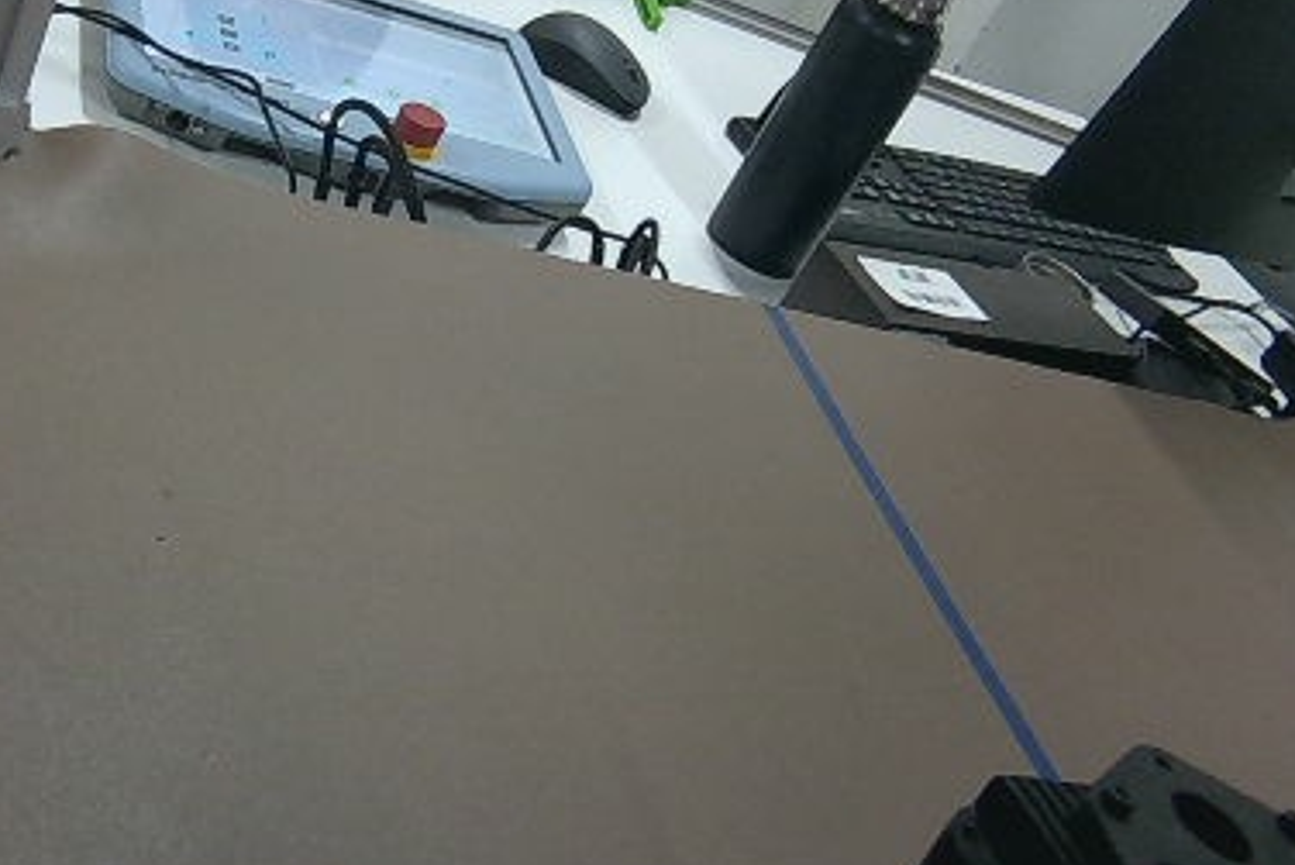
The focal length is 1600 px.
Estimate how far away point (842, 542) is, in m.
0.637
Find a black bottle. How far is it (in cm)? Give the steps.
Pixel: (873, 56)
Endpoints: (794, 75), (883, 133)
Size in pixels = √((883 - 794)² + (133 - 75)²) = 106 px
Actual size ≈ 6.7 cm
Depth = focal length · actual size / size in pixels = 1600 · 6.7 / 106 = 101.1 cm
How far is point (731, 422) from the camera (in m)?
0.677
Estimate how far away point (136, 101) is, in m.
0.872
